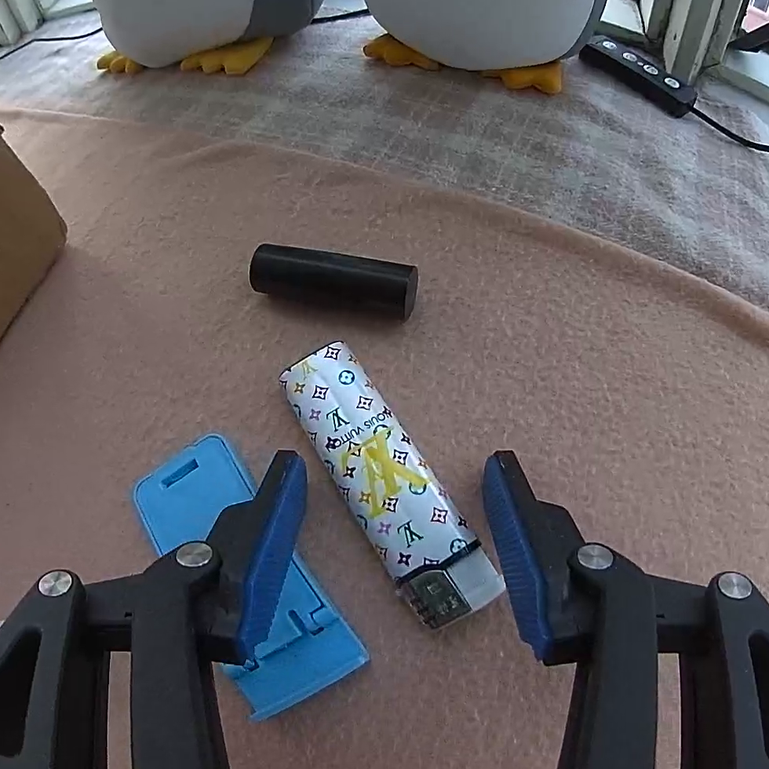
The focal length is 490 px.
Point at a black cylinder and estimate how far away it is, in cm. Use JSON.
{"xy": [334, 280], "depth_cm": 14.3}
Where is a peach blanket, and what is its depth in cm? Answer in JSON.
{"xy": [666, 421], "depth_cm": 12.7}
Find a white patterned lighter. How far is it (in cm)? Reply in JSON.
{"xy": [384, 484], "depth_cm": 11.7}
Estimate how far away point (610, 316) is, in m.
0.146
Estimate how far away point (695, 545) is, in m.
0.109
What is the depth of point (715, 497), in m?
0.115
